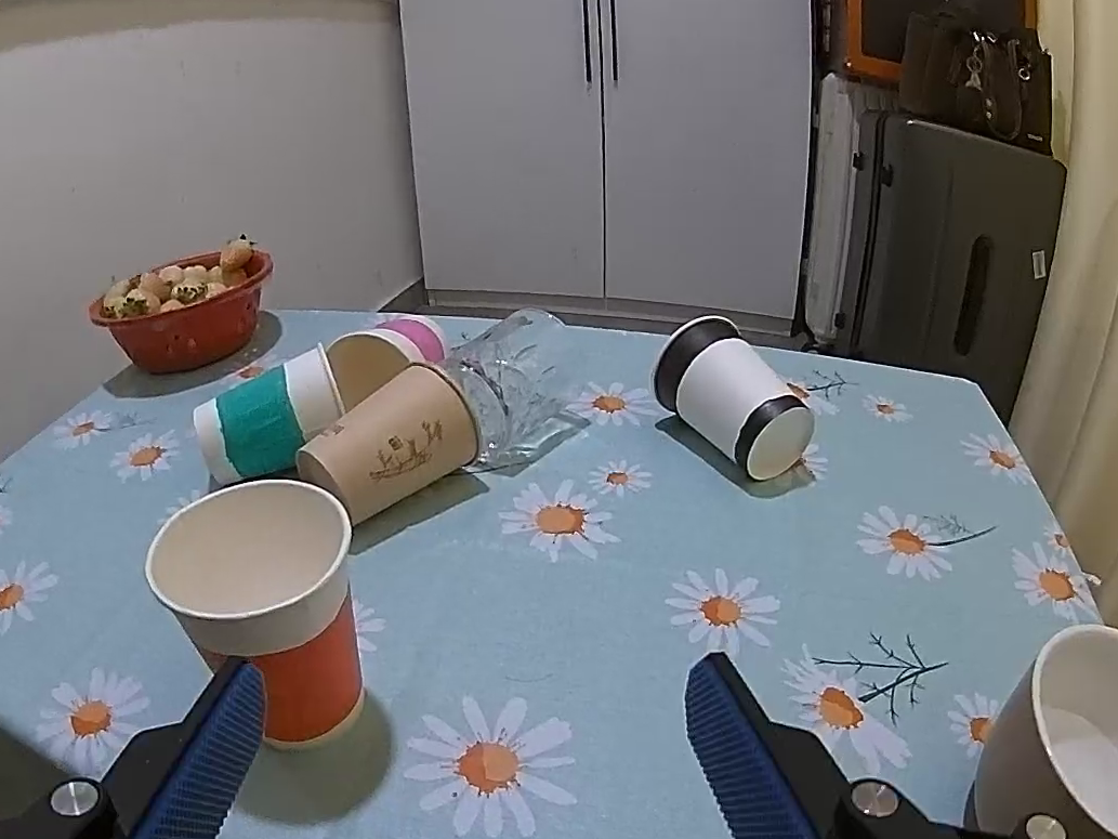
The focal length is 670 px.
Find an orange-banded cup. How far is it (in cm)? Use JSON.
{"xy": [247, 565], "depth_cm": 24.5}
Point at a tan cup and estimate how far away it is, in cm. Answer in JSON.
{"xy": [409, 434], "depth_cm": 35.0}
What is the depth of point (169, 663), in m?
0.29
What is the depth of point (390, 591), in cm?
32.5
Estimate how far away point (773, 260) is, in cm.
144.6
